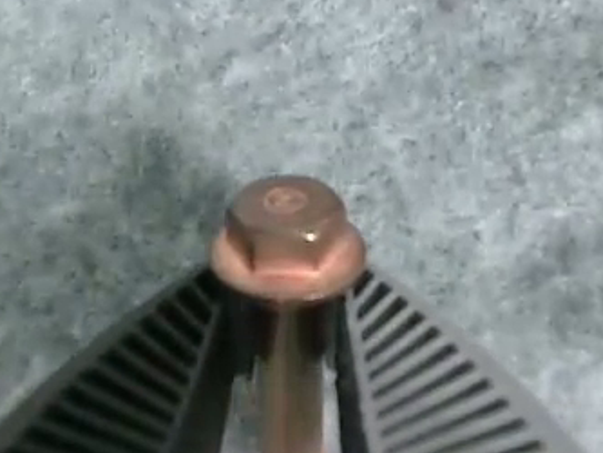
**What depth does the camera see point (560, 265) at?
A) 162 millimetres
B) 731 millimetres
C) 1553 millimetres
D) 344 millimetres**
A

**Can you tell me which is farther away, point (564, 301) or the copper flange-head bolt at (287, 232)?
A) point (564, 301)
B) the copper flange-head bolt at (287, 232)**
A

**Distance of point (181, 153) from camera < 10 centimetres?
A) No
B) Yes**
A

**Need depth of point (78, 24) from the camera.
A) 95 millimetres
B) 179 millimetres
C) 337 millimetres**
B

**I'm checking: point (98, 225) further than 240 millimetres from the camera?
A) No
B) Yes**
A

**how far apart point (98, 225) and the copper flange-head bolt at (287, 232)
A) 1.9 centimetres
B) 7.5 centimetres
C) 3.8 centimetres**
B

